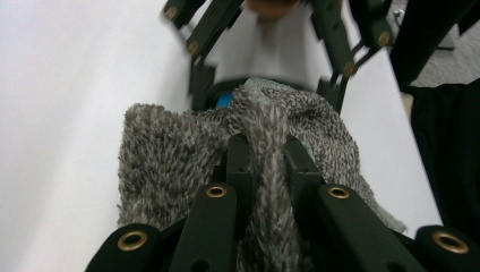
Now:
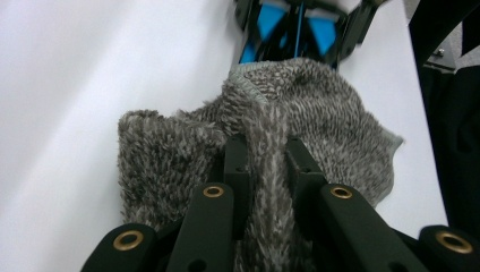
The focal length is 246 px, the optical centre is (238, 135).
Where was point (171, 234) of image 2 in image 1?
on the gripper
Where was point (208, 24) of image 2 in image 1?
hidden
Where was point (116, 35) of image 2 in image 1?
[60, 176]
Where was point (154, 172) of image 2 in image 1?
moved
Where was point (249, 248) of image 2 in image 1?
on the gripper
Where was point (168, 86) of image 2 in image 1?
hidden
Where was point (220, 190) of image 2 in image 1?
on the gripper
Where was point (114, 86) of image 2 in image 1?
[61, 252]
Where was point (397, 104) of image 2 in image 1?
[400, 199]
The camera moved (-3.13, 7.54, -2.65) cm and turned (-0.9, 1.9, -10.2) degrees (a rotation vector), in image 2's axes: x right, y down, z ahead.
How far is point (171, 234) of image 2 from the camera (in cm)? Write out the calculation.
Match in image 1: it moves with the camera, so can't triangulate
Estimated depth ≈ 6.4 cm
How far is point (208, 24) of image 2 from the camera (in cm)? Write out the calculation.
Match in image 1: hidden, so can't triangulate
Estimated depth ≈ 19.2 cm
